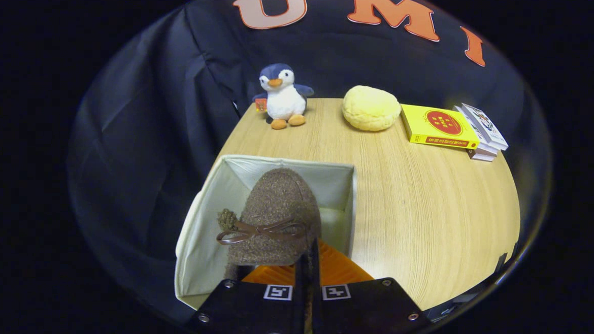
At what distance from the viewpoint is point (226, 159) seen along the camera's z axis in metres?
0.240

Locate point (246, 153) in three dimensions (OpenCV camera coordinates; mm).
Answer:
(-149, -48, 474)

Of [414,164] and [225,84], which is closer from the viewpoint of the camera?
[414,164]

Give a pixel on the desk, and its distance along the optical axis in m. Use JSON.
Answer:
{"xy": [425, 213], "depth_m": 0.272}

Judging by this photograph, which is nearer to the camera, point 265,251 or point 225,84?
point 265,251

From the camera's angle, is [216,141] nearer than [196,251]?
No

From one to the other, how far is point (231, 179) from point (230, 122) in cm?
75.0

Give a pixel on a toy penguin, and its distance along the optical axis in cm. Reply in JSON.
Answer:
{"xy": [282, 95], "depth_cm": 44.6}

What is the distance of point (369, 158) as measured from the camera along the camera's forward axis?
0.388 m

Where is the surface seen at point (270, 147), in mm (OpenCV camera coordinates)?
(-75, -63, 470)

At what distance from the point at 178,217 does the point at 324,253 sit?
2.981ft

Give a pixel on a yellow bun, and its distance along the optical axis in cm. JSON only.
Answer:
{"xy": [371, 108], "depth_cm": 37.4}

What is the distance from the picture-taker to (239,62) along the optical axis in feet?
2.047

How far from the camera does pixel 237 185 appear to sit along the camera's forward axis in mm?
274

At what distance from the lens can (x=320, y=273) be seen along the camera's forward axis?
0.263 feet

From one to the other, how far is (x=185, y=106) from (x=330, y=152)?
2.399 feet

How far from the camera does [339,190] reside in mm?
238

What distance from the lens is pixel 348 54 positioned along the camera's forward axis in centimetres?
46.0

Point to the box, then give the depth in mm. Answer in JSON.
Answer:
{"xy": [202, 238], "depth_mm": 191}

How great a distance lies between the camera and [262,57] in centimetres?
56.8

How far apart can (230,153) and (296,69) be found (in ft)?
1.565
